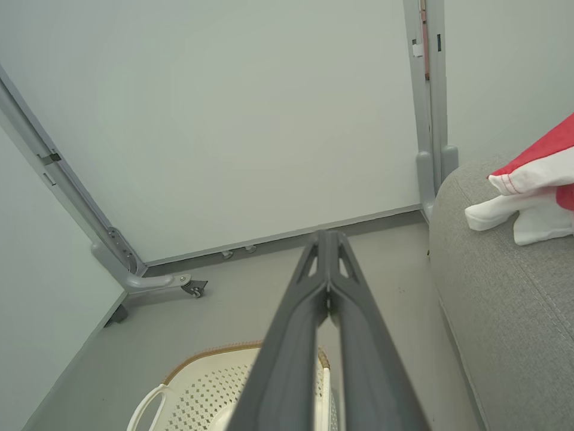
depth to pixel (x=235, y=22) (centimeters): 64.3
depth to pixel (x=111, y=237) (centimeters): 97.5
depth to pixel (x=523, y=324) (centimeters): 23.3
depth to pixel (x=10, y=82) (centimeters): 76.4
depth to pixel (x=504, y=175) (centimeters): 24.6
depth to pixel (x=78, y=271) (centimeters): 80.4
